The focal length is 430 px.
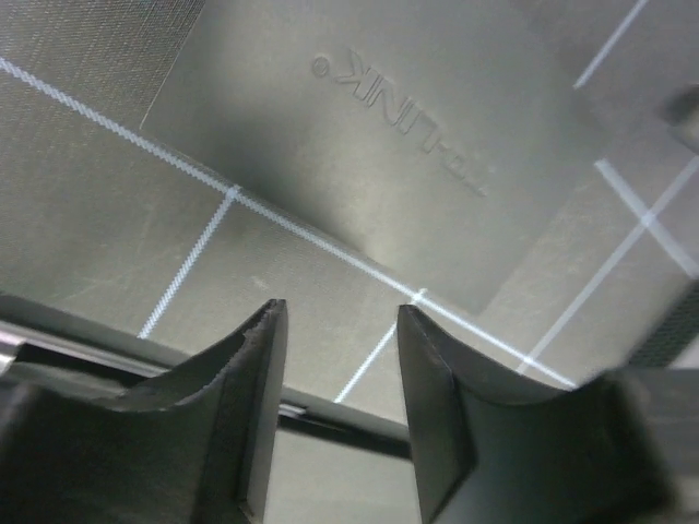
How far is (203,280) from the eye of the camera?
174 millimetres

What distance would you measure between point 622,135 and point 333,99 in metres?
0.163

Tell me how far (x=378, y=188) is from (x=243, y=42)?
64mm

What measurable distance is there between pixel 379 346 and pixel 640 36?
0.622ft

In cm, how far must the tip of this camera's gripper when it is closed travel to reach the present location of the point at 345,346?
6.7

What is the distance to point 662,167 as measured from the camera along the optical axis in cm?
23.4

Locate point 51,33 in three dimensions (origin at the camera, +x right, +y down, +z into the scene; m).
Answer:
(-0.089, -0.069, 0.126)

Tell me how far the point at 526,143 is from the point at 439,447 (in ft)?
0.412

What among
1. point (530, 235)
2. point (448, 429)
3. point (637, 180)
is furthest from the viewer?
point (637, 180)

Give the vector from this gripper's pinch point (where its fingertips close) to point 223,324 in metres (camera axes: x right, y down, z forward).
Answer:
(-0.052, 0.008, 0.036)

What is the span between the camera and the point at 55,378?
164 mm

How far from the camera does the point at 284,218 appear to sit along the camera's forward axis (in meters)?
0.175

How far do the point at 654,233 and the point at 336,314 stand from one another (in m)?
0.201

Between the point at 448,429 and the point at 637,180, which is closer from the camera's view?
the point at 448,429

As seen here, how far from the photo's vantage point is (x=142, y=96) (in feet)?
0.461

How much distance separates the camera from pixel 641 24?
192 millimetres

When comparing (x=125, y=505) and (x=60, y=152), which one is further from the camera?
(x=60, y=152)

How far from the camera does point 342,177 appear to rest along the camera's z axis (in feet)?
0.491

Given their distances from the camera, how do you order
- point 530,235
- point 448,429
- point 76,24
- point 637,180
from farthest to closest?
point 637,180, point 530,235, point 76,24, point 448,429

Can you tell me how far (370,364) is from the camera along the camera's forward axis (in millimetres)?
223

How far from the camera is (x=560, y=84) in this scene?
0.530ft

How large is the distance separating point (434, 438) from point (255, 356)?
4.6 cm

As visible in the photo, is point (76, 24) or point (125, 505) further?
point (76, 24)

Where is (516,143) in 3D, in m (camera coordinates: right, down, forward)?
(0.064, -0.047, 0.166)

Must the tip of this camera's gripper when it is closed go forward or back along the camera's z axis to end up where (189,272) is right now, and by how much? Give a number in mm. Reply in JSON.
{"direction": "forward", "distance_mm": 21}

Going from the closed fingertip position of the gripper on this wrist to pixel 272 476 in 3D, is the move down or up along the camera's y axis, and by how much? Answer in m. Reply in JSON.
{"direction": "down", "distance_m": 0.096}

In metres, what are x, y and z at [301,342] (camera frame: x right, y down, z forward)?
(-0.023, 0.037, 0.203)
